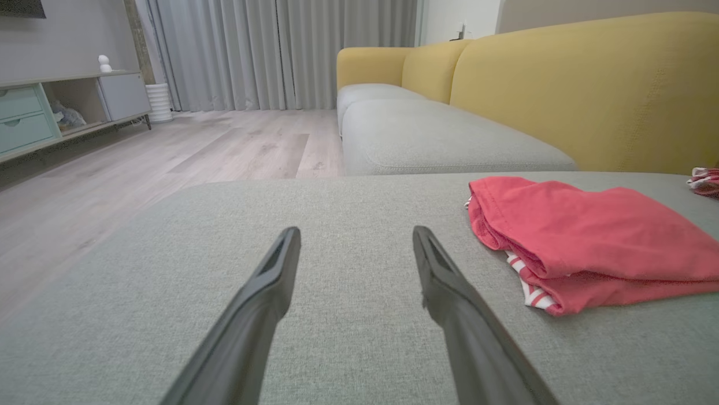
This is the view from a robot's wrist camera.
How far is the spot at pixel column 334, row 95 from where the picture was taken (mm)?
3550 millimeters.

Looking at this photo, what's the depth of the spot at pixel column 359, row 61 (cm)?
265.0 centimeters.

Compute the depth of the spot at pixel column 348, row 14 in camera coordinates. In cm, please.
323.2 centimeters.

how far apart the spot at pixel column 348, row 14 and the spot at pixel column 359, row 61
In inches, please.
40.0 inches.

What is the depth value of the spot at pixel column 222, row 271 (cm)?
24.8 centimeters.

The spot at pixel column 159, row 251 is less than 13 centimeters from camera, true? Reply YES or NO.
NO.

